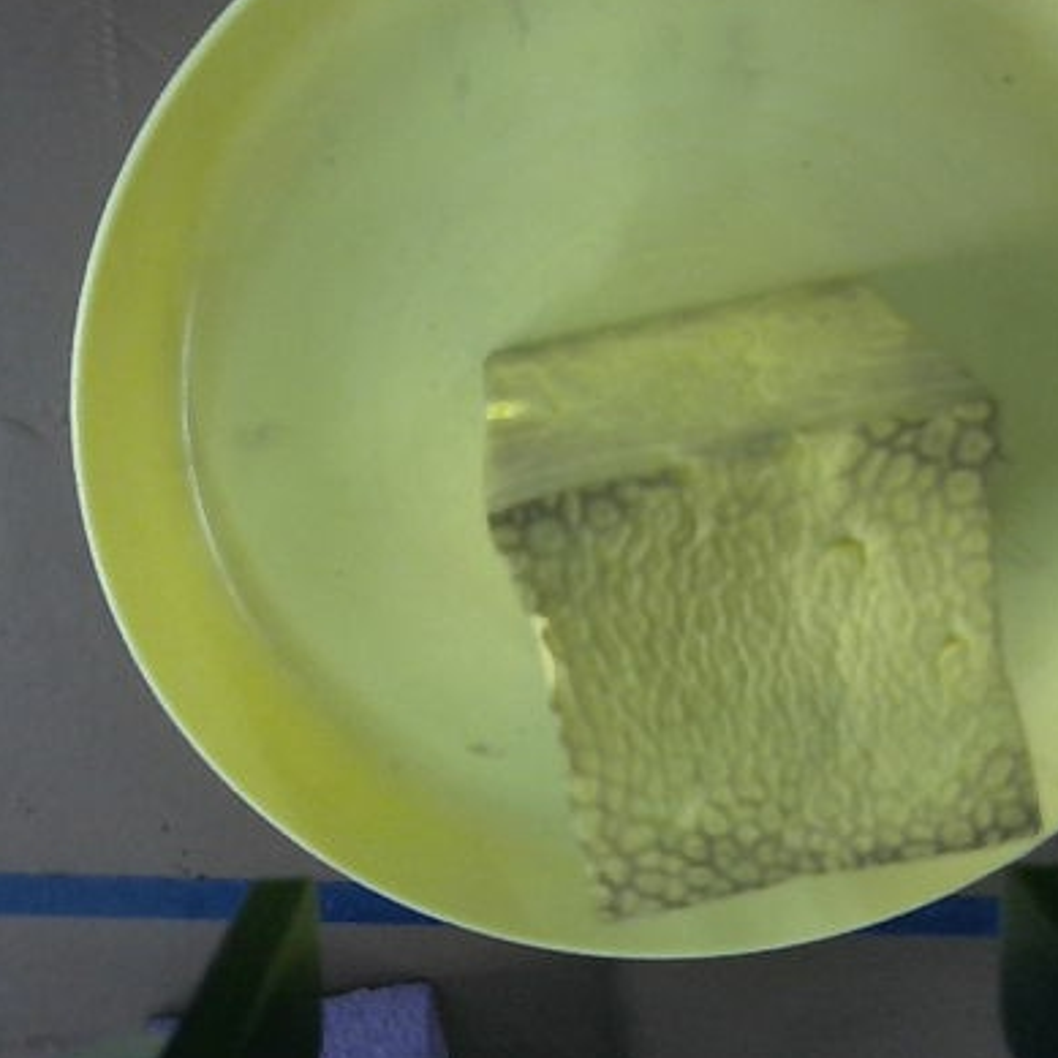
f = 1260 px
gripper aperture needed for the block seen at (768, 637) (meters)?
0.055 meters
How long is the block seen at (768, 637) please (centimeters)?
8.3 centimeters
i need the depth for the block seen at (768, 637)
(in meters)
0.153 meters
